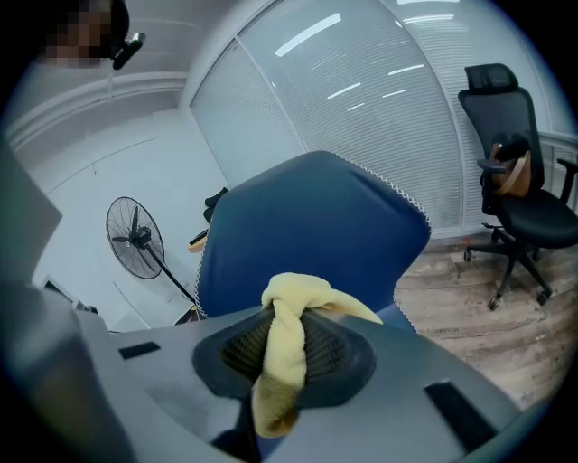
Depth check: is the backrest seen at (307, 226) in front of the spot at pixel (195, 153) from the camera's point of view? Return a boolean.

True

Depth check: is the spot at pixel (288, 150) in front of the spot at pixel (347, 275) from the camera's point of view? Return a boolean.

False

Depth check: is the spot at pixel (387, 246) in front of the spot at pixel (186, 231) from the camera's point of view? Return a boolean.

True

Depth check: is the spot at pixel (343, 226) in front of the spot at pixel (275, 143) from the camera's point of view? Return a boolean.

True

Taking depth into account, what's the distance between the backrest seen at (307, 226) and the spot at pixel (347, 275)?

11.6 cm.

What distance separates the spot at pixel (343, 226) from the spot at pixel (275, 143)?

113.1 cm.

